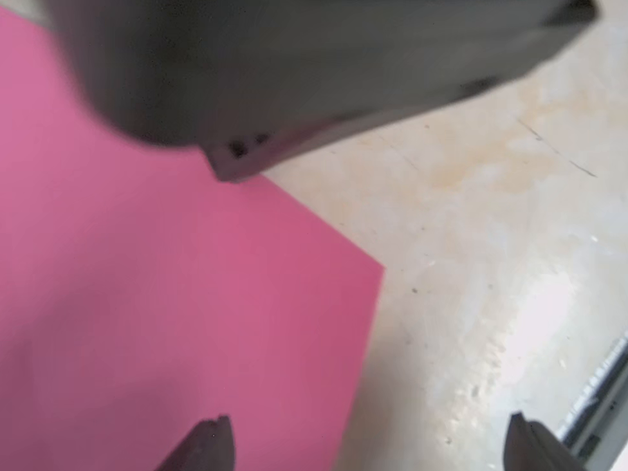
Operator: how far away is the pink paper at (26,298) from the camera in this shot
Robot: About 136 mm.
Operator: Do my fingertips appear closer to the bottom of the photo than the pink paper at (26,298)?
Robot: Yes.
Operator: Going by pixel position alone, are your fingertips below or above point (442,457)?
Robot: Above.
